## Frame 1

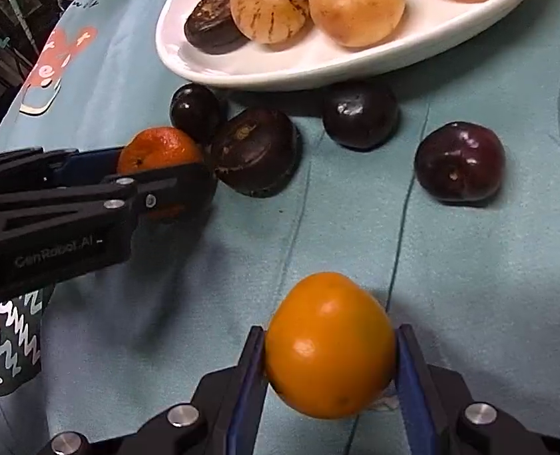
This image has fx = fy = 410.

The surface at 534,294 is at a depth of 11.4 cm.
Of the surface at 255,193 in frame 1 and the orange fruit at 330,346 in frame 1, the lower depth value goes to the orange fruit at 330,346 in frame 1.
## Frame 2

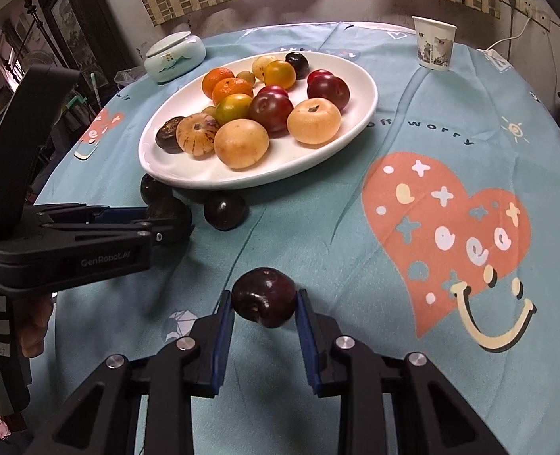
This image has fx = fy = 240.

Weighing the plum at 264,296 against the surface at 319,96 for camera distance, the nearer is the plum at 264,296.
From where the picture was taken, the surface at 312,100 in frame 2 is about 18.7 cm away.
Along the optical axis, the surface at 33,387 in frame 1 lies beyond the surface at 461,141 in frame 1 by 8.6 cm.
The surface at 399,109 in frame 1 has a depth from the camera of 16.7 cm.
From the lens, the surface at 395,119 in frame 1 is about 15.8 cm away.
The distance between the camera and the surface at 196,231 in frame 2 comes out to 18.7 cm.
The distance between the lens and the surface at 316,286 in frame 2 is 14.7 cm.
